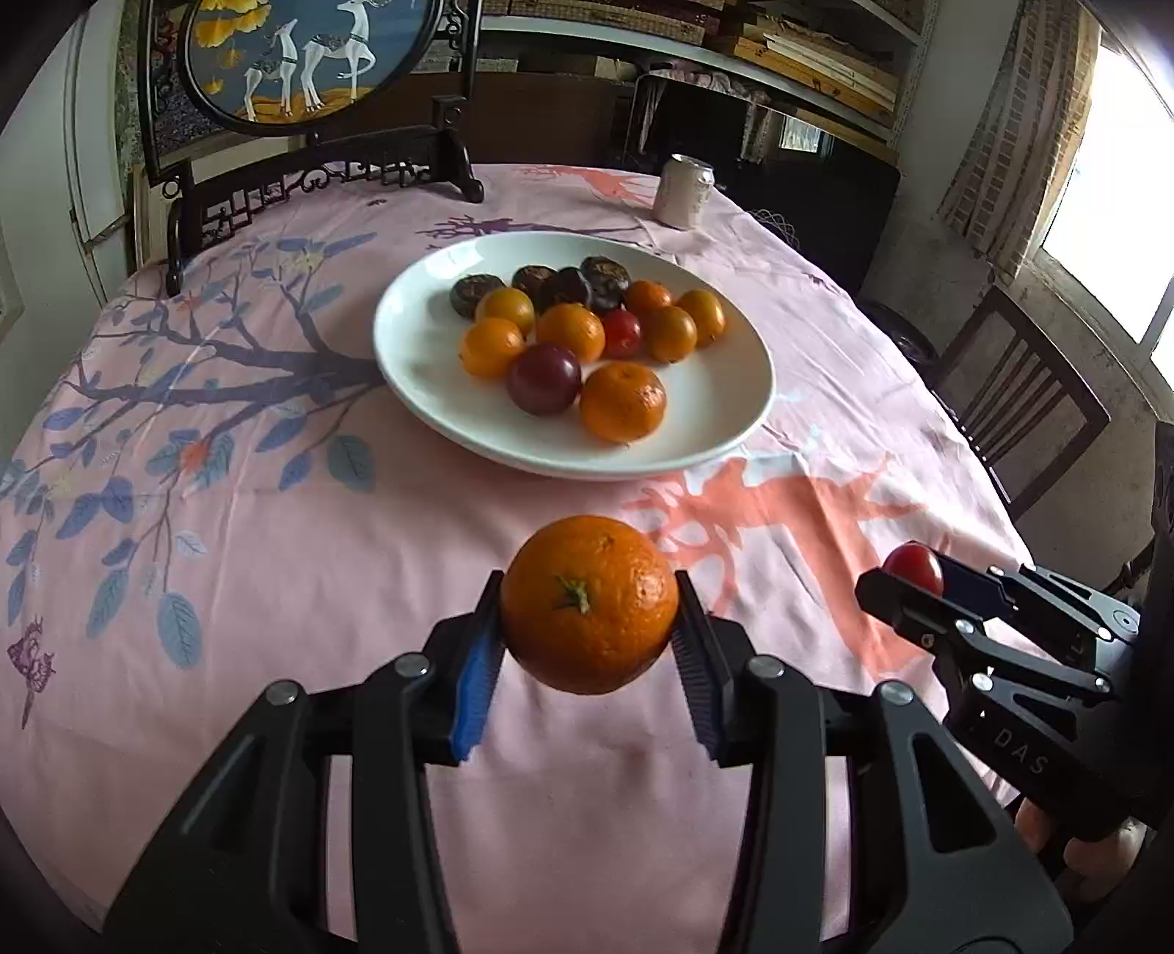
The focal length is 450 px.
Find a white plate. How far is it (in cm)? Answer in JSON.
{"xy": [723, 389], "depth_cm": 28.1}
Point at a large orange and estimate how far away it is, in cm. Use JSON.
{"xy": [588, 591], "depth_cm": 9.4}
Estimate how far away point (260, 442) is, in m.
0.21
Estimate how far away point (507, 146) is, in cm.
94.7
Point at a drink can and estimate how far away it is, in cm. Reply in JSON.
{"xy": [687, 180], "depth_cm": 44.7}
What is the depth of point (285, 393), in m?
0.23
